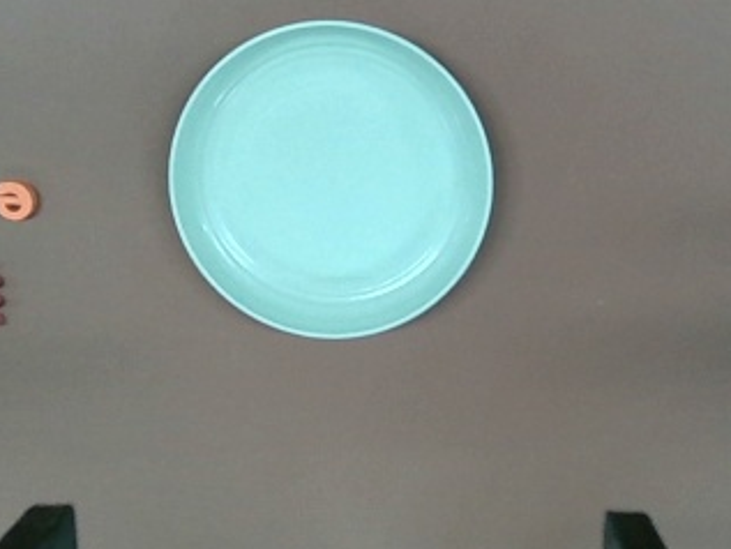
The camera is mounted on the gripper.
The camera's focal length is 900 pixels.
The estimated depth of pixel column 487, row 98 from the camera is fifty-four centimetres.
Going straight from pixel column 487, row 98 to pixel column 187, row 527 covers thirty-seven centimetres.
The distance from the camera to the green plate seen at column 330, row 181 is fifty-six centimetres.
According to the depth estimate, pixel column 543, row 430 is sixty-one centimetres from the camera.
